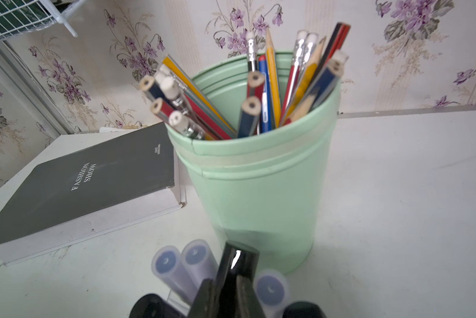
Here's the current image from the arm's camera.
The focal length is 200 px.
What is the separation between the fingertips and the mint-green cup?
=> 5.3 cm
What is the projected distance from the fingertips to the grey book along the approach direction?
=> 17.3 cm
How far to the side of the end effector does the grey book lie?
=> left: 15.7 cm
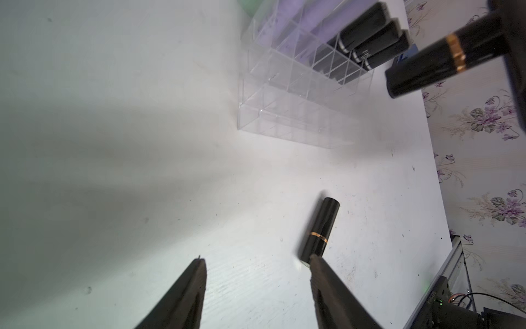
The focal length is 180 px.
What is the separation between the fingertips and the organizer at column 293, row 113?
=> 16.8 cm
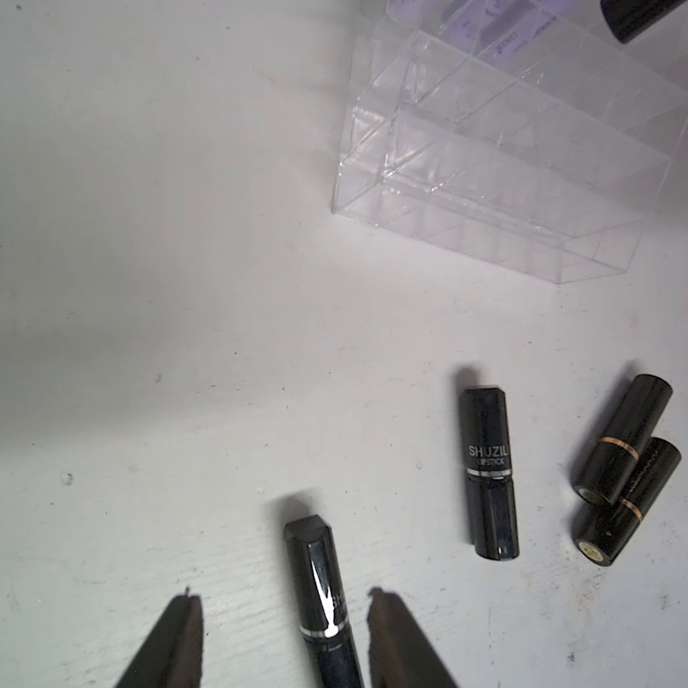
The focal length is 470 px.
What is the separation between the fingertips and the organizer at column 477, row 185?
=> 21.5 cm
